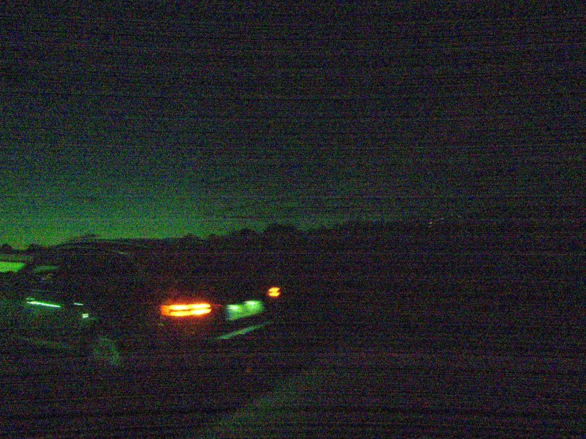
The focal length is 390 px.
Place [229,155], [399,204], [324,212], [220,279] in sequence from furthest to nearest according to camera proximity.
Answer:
[229,155] → [324,212] → [399,204] → [220,279]

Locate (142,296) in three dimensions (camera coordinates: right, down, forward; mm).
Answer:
(-1310, 648, 3413)

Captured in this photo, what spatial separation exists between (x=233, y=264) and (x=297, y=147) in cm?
2427

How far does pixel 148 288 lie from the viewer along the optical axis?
341cm

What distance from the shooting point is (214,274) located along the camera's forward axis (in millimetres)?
3135

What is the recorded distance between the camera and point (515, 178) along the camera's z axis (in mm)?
14819

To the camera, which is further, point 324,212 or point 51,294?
point 324,212

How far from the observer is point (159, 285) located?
3348 millimetres

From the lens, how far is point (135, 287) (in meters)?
4.10

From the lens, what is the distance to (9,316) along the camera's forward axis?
467 cm

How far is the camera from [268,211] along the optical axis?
2827cm

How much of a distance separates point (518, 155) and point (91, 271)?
21.9m

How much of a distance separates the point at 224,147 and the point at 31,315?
2322 cm

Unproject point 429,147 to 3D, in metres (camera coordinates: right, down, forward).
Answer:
(7.26, -3.70, 20.58)

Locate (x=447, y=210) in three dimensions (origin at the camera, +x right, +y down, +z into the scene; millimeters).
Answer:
(9013, -522, 22440)

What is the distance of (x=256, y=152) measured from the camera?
95.0ft

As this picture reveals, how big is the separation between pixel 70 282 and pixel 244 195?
23.5 m

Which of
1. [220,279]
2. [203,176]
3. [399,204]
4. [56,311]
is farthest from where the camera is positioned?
[203,176]

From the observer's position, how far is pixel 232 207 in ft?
85.3

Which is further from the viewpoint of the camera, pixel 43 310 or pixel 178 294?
pixel 43 310

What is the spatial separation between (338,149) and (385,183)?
7.10m

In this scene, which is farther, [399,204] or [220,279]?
[399,204]

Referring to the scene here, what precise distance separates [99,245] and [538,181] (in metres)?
18.4
